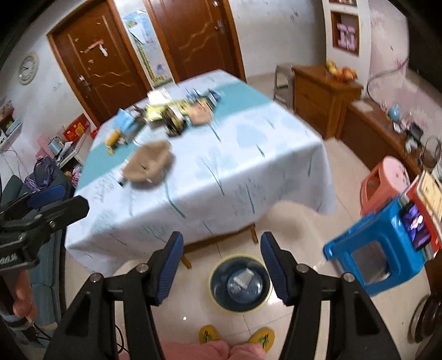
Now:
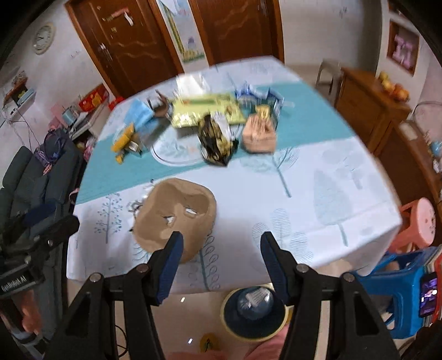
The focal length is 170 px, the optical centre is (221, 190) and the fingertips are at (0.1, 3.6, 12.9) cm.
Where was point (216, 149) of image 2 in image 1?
[172, 124]
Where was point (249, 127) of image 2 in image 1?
[192, 110]
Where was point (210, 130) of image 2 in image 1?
[167, 113]
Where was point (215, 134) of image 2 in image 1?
[171, 115]
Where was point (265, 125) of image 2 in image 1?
[203, 107]
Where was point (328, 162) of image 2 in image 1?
[250, 119]
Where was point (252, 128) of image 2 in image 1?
[194, 110]
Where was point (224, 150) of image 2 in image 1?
[177, 124]
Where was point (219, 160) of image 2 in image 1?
[176, 132]
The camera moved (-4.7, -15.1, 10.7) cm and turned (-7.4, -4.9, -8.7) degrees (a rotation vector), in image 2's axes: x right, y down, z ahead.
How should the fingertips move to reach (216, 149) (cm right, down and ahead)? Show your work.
In image 1: (172, 124)
Lens distortion: too large to triangulate
Depth by eye ≈ 23.3 cm
Right of the camera ≈ -0.7 cm
Down from the camera ≈ -5.8 cm
From the fingertips = (right, down, depth) − fingertips = (-0.7, -5.8, 23.3) − (0.1, 3.6, 12.9) = (-0.8, -9.4, 10.4) cm
Between the fingers? no
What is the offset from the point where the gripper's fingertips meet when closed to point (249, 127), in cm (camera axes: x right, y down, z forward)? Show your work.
In image 1: (192, 110)
Lens distortion: too large to triangulate
Depth by eye ≈ 24.2 cm
Right of the camera ≈ 4.3 cm
Down from the camera ≈ -9.5 cm
From the fingertips = (right, down, depth) − fingertips = (4.3, -9.5, 24.2) − (0.1, 3.6, 12.9) = (4.2, -13.1, 11.3) cm
Between the fingers? no
